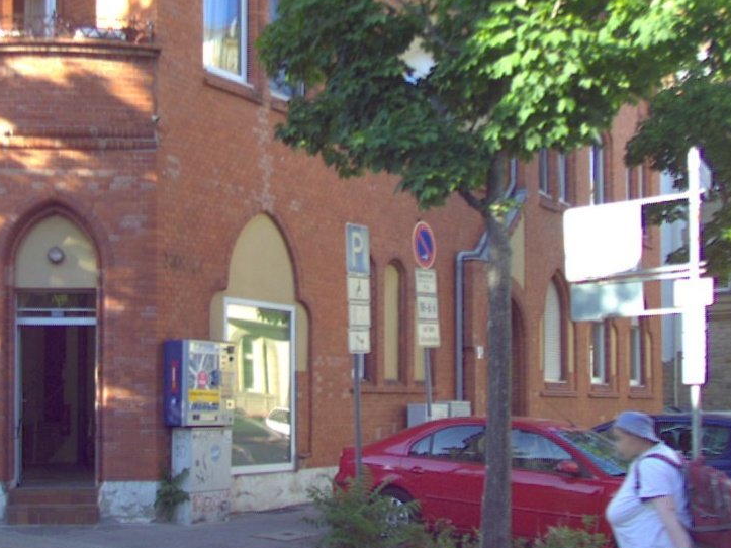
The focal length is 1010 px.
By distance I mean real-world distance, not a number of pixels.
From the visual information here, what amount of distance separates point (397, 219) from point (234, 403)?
18.8 ft

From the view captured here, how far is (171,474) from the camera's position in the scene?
38.8 feet

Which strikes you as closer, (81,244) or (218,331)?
(81,244)

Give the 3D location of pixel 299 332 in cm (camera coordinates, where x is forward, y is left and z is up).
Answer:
(1466, 97, -82)

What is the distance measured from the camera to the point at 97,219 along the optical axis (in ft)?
39.1

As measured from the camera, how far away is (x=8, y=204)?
11.7m

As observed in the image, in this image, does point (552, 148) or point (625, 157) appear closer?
point (552, 148)

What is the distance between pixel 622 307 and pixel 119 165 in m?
16.6

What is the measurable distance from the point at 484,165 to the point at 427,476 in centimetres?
351

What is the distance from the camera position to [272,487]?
1373 centimetres

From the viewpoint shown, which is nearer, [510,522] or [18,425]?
[510,522]

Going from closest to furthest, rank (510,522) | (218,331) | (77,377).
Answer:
(510,522)
(218,331)
(77,377)

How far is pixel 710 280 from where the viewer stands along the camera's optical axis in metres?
8.46

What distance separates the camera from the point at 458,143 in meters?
9.25

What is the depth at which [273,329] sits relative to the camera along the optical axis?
14322mm

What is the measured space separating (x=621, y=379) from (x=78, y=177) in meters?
17.0

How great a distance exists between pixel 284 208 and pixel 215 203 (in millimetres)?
1571

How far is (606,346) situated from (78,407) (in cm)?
1310

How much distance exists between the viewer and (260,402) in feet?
45.8

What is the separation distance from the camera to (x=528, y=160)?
9653 mm

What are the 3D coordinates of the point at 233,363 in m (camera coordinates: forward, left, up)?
(12.45, 1.65, -1.07)

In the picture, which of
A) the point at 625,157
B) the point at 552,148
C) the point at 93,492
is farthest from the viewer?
the point at 625,157

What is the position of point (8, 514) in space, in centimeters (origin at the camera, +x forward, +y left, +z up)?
(1121, 417, -273)
